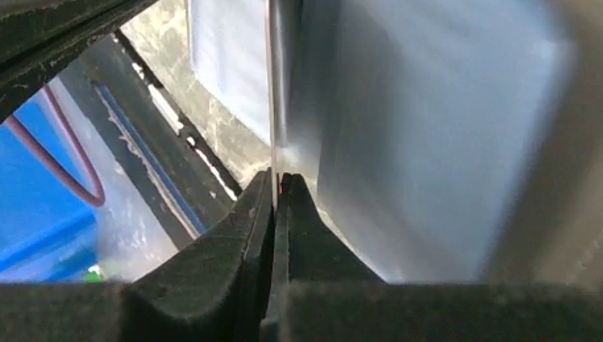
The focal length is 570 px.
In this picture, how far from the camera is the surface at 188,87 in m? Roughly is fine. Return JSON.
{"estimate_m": 0.25}
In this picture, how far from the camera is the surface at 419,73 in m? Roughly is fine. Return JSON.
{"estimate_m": 0.11}
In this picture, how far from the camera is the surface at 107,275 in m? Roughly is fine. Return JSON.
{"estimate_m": 0.67}
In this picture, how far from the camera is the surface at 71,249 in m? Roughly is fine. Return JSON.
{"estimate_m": 0.59}
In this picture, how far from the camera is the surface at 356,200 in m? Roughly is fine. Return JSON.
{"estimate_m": 0.15}
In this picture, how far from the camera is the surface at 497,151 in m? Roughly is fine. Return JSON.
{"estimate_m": 0.11}
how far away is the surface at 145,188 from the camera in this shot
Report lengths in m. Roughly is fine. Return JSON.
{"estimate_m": 0.36}
